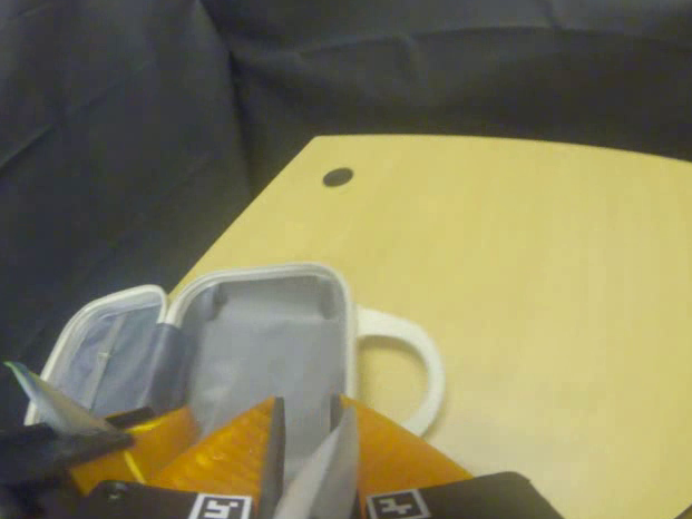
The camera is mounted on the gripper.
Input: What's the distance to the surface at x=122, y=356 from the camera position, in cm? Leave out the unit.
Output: 36.3
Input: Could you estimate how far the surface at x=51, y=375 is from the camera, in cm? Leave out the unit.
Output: 31.6
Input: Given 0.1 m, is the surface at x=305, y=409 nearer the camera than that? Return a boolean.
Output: False
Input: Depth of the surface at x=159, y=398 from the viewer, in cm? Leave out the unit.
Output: 29.9
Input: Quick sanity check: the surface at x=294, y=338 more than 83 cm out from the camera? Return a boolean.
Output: False
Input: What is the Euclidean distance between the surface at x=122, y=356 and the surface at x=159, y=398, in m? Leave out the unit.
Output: 0.112
